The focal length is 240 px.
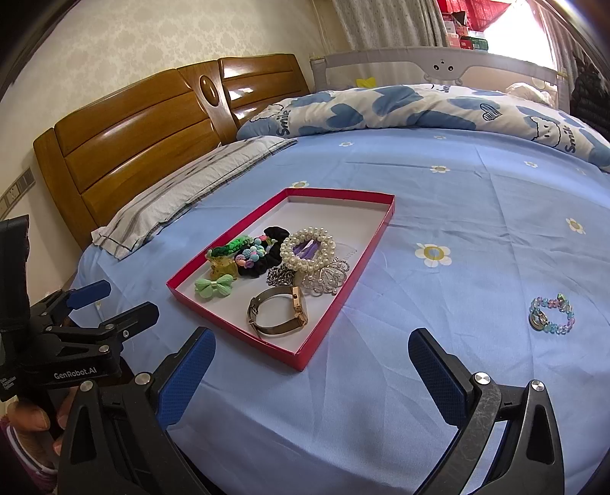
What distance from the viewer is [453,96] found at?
63.0 centimetres

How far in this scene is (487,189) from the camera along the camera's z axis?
33.7 cm

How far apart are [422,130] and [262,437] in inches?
37.78

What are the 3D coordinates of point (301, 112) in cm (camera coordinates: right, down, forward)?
(-3.7, -64.4, 86.2)

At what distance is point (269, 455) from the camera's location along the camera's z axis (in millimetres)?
124

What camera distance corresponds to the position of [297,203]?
42.7 centimetres

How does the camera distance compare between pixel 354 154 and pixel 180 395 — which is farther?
pixel 354 154

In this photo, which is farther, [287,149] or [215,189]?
[287,149]

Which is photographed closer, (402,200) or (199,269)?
(199,269)

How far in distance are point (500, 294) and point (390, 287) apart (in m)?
0.124

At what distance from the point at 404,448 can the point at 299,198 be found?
41.4cm

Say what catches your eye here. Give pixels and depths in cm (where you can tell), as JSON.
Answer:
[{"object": "pastel bead bracelet", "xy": [551, 313]}, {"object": "gold watch", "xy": [280, 310], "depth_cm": 23.5}, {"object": "green bow", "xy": [213, 287], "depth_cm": 26.3}, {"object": "shallow red box", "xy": [354, 281], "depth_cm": 23.6}, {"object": "pearl bracelet", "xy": [308, 246]}]

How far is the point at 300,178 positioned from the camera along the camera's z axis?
531 millimetres

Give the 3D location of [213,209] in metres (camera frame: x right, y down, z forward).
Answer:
(-0.225, -0.122, 0.509)

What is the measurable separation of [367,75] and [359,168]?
1.390 metres

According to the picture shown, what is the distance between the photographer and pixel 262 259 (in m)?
0.285

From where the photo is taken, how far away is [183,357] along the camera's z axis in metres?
0.080

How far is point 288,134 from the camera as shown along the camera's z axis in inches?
35.53
